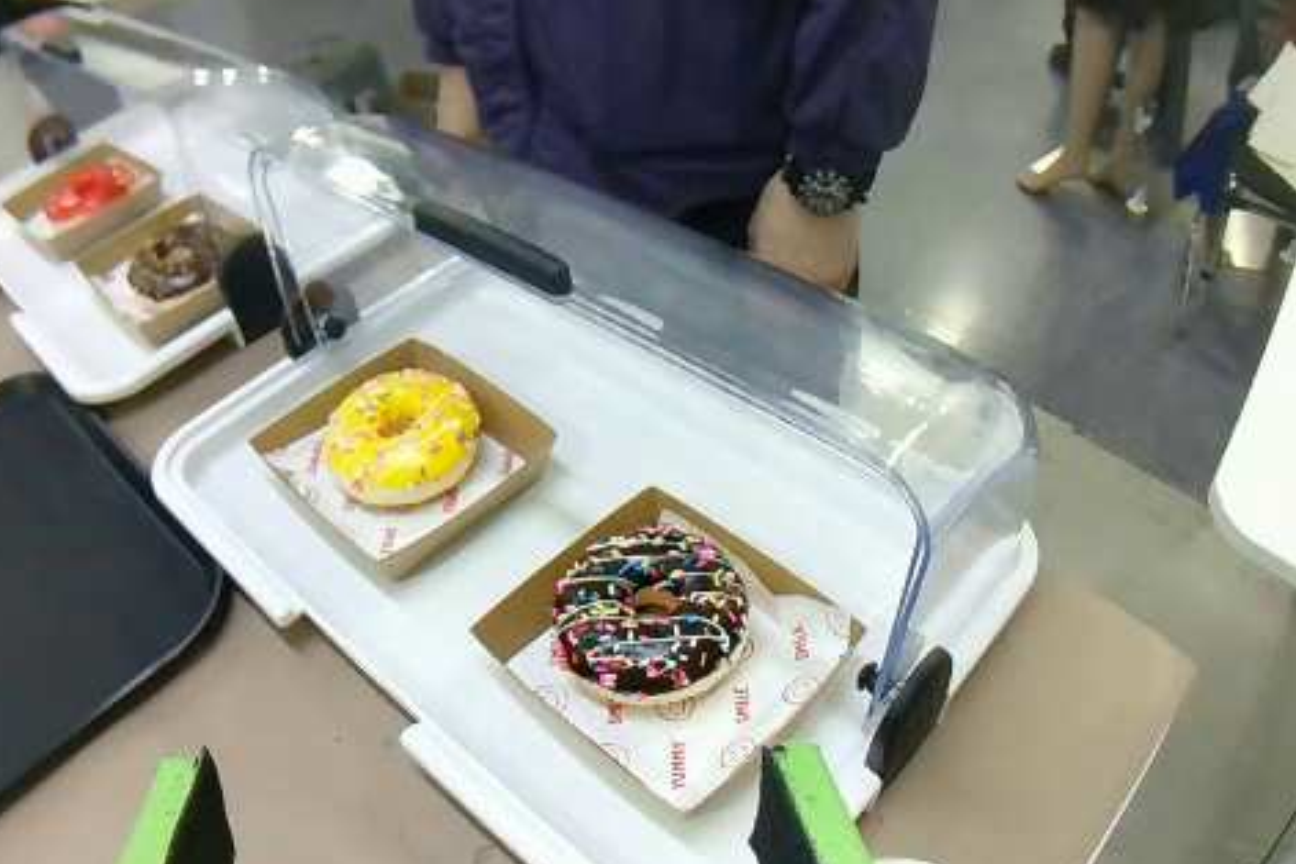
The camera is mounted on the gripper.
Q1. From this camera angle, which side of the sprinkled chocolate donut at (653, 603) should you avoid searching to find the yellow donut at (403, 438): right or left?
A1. Right.

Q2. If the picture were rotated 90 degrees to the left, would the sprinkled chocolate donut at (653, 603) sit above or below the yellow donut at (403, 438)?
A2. Above.

